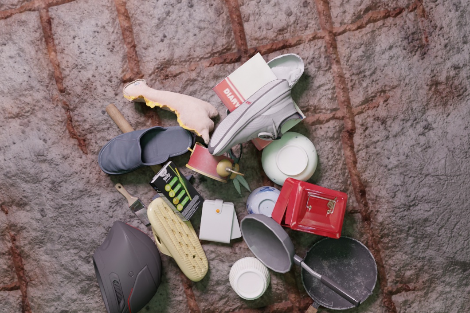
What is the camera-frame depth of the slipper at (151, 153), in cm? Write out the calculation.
Opposite edges: (98, 161), (193, 135)
Real span across the view ≈ 26.3 cm
Span in the image = √((193 − 98)² + (161 − 135)²) = 98 px
Focal length ≈ 410 px
Depth = focal length × real span ÷ span in the image = 410 × 26.3 ÷ 98 = 110.0 cm
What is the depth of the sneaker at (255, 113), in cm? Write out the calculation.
Opposite edges: (210, 154), (290, 89)
Real span across the view ≈ 25.7 cm
Span in the image = √((290 − 210)² + (154 − 89)²) = 103 px
Depth = focal length × real span ÷ span in the image = 410 × 25.7 ÷ 103 = 102.3 cm
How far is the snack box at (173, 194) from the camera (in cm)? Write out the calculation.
Opposite edges: (159, 170), (195, 211)
Real span across the view ≈ 14.6 cm
Span in the image = √((195 − 159)² + (211 − 170)²) = 55 px
Depth = focal length × real span ÷ span in the image = 410 × 14.6 ÷ 55 = 108.8 cm
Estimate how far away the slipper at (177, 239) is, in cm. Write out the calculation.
Opposite edges: (147, 209), (208, 268)
Real span across the view ≈ 23.5 cm
Span in the image = √((208 − 147)² + (268 − 209)²) = 85 px
Depth = focal length × real span ÷ span in the image = 410 × 23.5 ÷ 85 = 113.4 cm
